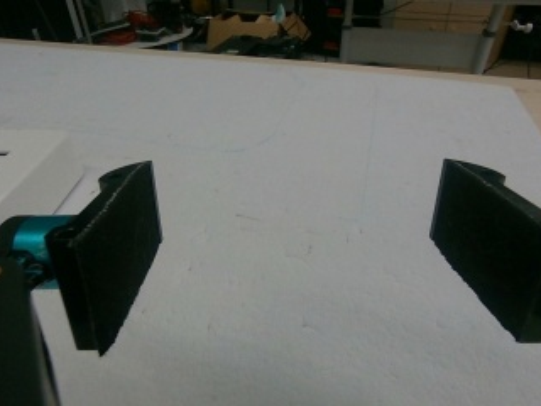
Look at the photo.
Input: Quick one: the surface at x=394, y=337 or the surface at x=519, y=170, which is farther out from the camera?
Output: The surface at x=519, y=170
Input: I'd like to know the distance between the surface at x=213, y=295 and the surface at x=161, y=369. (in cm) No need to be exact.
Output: 4 centimeters
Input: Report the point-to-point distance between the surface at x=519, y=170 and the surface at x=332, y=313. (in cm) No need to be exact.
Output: 18 centimeters
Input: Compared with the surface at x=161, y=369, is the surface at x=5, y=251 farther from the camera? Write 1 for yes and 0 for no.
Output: 0
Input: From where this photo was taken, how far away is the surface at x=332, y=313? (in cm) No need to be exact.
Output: 15 centimeters
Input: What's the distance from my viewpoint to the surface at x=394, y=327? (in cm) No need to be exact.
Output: 15 centimeters
